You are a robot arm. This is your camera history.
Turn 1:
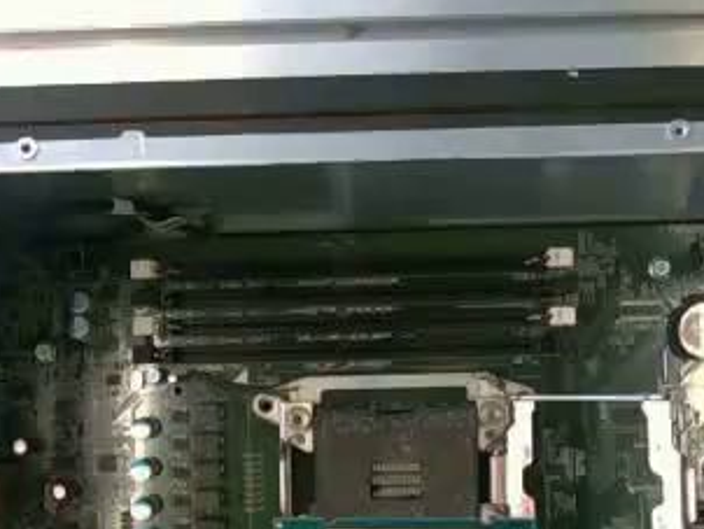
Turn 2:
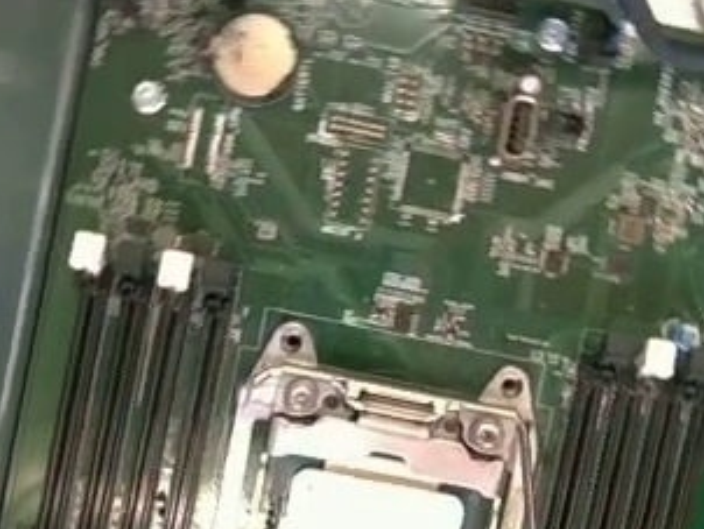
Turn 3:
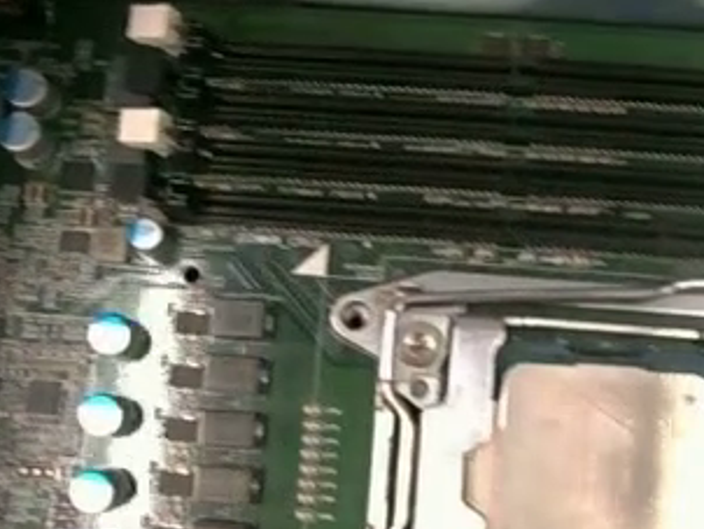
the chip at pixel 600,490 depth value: 16.2 centimetres
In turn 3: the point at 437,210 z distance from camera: 17.8 centimetres
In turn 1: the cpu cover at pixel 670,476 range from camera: 28.8 centimetres
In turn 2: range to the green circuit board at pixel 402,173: 23.1 centimetres
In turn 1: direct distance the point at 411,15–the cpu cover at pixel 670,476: 20.3 centimetres
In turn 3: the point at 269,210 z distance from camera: 18.0 centimetres
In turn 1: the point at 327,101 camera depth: 19.6 centimetres
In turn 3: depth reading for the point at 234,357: 16.9 centimetres
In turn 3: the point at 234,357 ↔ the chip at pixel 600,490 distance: 7.0 centimetres
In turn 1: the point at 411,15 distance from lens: 37.5 centimetres
